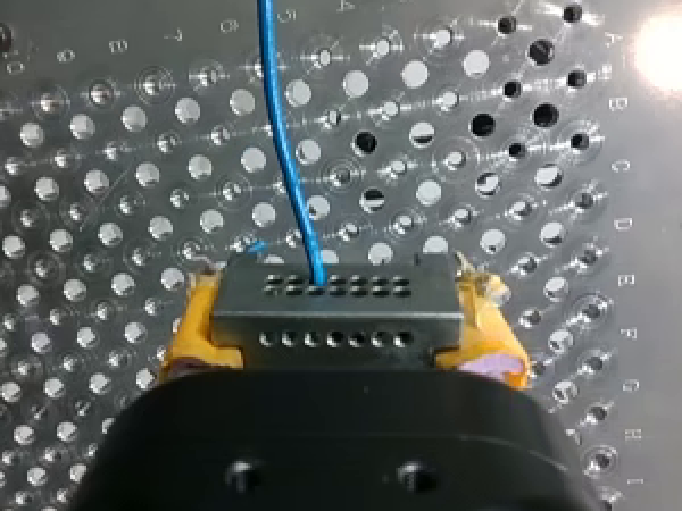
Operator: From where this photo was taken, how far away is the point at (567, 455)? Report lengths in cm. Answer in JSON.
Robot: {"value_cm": 8.4}
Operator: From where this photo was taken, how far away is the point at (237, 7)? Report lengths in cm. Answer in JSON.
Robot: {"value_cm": 22.9}
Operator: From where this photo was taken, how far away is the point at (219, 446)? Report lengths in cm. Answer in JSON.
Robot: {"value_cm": 7.9}
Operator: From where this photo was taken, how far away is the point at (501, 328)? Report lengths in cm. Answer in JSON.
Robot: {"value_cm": 12.2}
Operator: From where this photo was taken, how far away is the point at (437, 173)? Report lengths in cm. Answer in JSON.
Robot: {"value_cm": 23.7}
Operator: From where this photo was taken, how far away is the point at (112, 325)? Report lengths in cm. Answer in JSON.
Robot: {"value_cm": 26.9}
